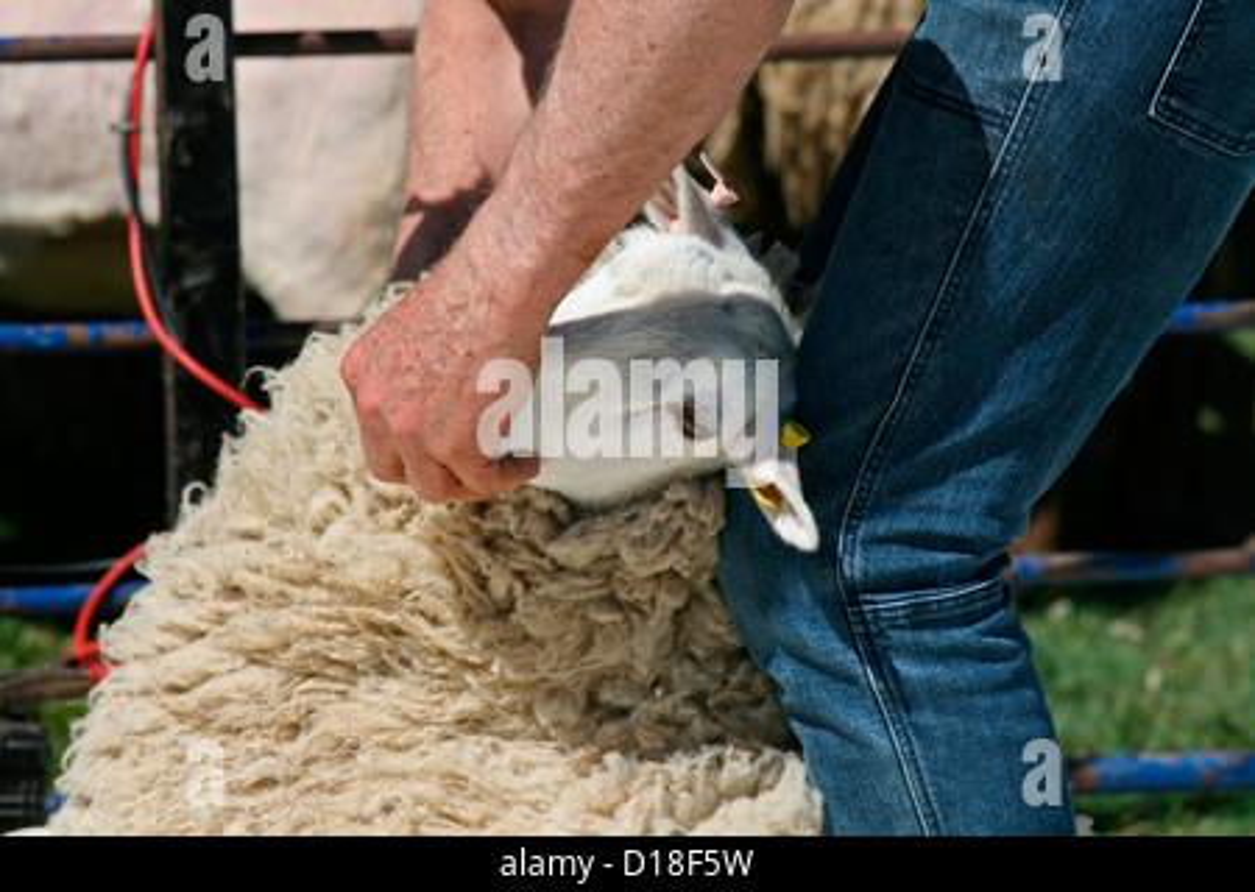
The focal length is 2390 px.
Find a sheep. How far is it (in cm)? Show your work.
Location: (444, 631)
Edge pixels: (76, 731), (801, 525)
Size in pixels = sqrt((801 - 76)^2 + (731 - 525)^2) = 754 px
Physical size ≈ 47.0 cm
Depth = focal length * physical size / size in pixels = 2390 * 47.0 / 754 = 149.0 cm
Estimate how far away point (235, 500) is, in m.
1.57
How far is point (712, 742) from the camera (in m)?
1.48
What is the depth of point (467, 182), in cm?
163.6
